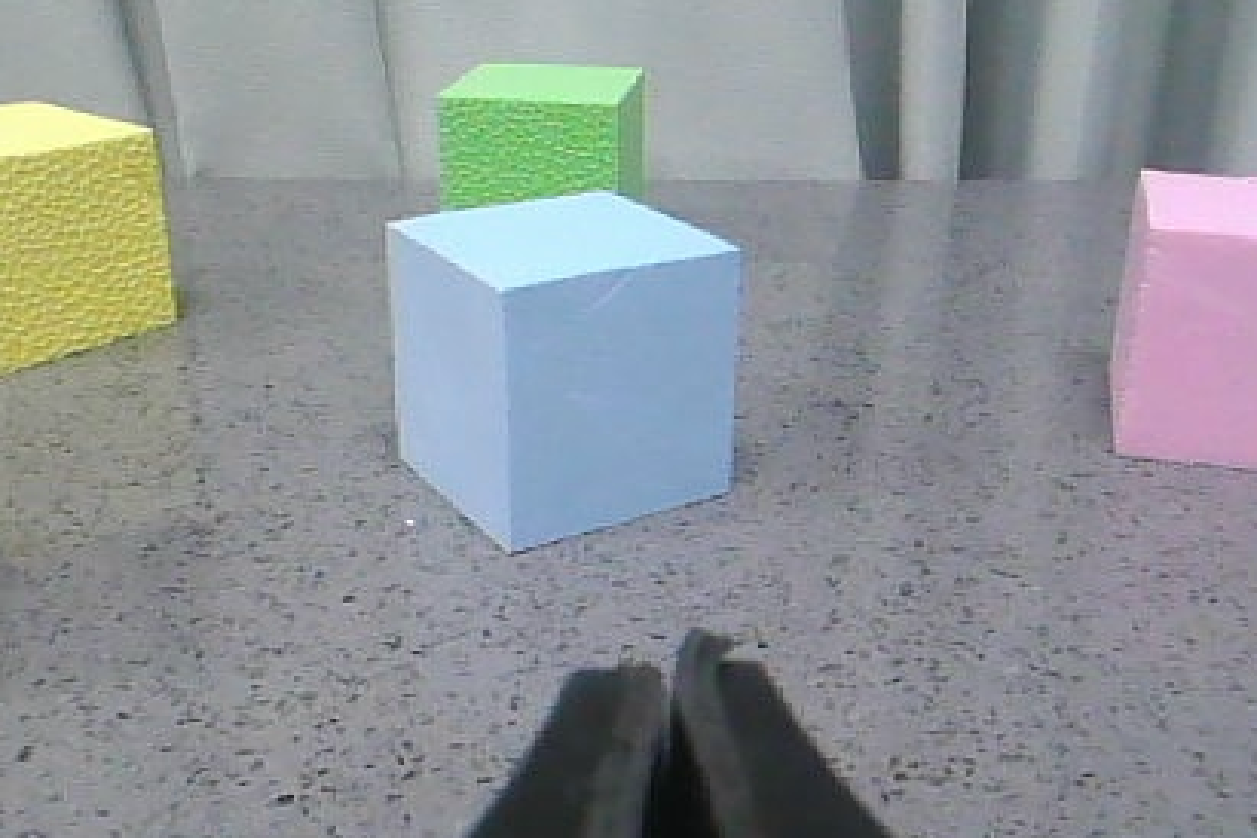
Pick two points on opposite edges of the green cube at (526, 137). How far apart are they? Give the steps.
True span ≈ 7.0 cm
Edges: (438, 137), (643, 137)
Apparent span = 643 - 438 = 205 px
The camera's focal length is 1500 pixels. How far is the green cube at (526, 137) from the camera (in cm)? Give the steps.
Depth = focal length × true span / apparent span = 1500 × 7.0 / 205 = 51.2 cm
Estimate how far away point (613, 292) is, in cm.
31.8
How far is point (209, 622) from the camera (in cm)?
29.9
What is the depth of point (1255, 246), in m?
0.351
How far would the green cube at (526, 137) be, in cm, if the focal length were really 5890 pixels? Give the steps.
Depth = focal length × true span / apparent span = 5890 × 7.0 / 205 = 201.1 cm
